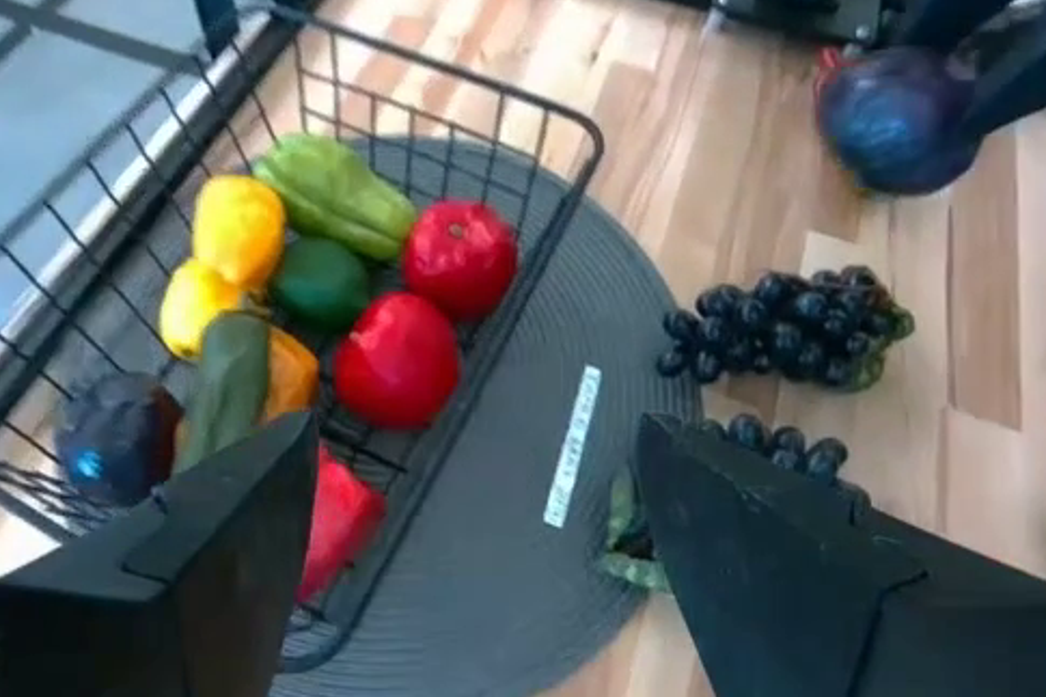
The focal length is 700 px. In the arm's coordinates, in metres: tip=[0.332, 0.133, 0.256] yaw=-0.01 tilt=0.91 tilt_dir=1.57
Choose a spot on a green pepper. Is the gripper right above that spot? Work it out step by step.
Green pepper: at (337, 186)
Where the gripper would land: (456, 657)
Error right in the picture ≈ -0.065 m
Error up in the picture ≈ 0.238 m
Picture right, in the arm's axes = (cos(yaw), sin(yaw)) = (cos(-0.01), sin(-0.01)) = (1.000, -0.010)
Picture up, in the arm's axes = (-sin(yaw), cos(yaw)) = (0.010, 1.000)
Move = error right × picture right + error up × picture up = -0.065 × (1.000, -0.010) + 0.238 × (0.010, 1.000) = (-0.063, 0.239) m
Target = tip + move = (0.332, 0.133) + (-0.063, 0.239) = (0.269, 0.372) m
Distance to move = √((-0.063)² + 0.239²) = 0.247 m
Lined up (within 0.02 m)? 0.247 ≥ 0.02, so no
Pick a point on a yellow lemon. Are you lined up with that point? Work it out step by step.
Yellow lemon: at (236, 229)
Where the gripper would land: (456, 657)
Error right in the picture ≈ -0.112 m
Error up in the picture ≈ 0.192 m
Picture right, in the arm's axes = (cos(yaw), sin(yaw)) = (cos(-0.01), sin(-0.01)) = (1.000, -0.010)
Picture up, in the arm's axes = (-sin(yaw), cos(yaw)) = (0.010, 1.000)
Move = error right × picture right + error up × picture up = -0.112 × (1.000, -0.010) + 0.192 × (0.010, 1.000) = (-0.110, 0.193) m
Target = tip + move = (0.332, 0.133) + (-0.110, 0.193) = (0.222, 0.326) m
Distance to move = √((-0.110)² + 0.193²) = 0.222 m
Lined up (within 0.02 m)? 0.222 ≥ 0.02, so no
